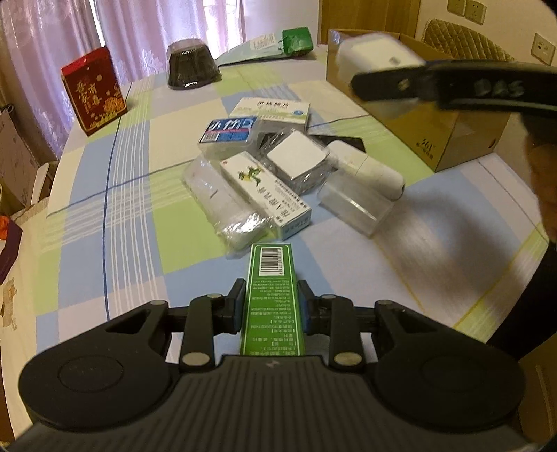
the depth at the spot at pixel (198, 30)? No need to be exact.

113 centimetres.

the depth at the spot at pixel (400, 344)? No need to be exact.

6 centimetres.

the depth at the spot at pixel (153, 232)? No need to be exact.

28 centimetres.

